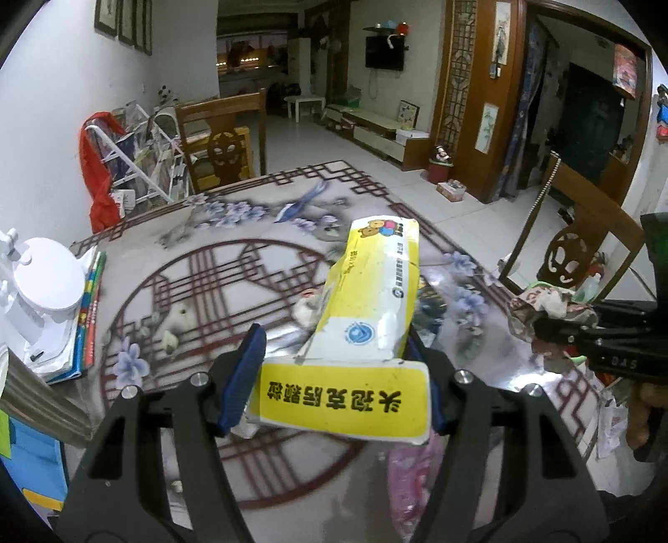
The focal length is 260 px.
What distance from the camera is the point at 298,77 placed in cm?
391.0

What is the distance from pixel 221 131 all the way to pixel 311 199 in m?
0.72

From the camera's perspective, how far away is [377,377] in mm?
77

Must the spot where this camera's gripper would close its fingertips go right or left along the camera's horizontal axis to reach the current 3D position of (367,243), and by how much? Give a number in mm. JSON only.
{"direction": "right", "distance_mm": 20}

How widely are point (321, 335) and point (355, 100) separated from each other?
3934 mm

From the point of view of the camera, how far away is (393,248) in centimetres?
13.7

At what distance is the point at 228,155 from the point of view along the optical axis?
1023 mm

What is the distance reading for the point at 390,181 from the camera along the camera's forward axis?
91.54 inches

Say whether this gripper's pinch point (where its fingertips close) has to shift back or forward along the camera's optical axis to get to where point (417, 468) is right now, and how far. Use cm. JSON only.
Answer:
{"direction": "forward", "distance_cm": 4.2}

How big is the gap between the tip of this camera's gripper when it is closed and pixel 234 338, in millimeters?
233

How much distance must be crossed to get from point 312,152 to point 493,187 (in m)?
2.05

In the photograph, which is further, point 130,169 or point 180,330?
point 130,169

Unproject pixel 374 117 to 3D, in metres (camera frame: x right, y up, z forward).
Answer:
(0.534, 1.801, 2.833)

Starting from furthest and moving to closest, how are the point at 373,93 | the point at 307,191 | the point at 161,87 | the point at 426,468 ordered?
the point at 373,93 → the point at 161,87 → the point at 307,191 → the point at 426,468

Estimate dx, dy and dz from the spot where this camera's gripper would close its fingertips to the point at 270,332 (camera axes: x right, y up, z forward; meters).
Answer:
(-0.081, -0.058, 0.193)

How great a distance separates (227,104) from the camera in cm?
87.9

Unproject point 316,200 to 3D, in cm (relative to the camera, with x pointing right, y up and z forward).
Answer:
(-3.5, 13.9, 56.7)

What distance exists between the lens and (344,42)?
2871mm

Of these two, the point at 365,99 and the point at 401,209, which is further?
the point at 365,99

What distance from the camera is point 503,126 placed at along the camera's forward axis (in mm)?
1654

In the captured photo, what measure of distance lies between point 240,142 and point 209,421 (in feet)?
3.86

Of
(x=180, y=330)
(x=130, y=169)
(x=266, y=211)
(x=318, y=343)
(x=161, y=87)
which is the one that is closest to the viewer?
(x=318, y=343)

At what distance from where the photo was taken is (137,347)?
0.925ft

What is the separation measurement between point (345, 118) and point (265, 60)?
2.82 m

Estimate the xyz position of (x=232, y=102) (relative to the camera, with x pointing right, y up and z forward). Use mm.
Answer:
(-424, 678, 882)

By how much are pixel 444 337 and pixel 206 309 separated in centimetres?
34.2

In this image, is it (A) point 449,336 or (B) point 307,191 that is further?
(B) point 307,191
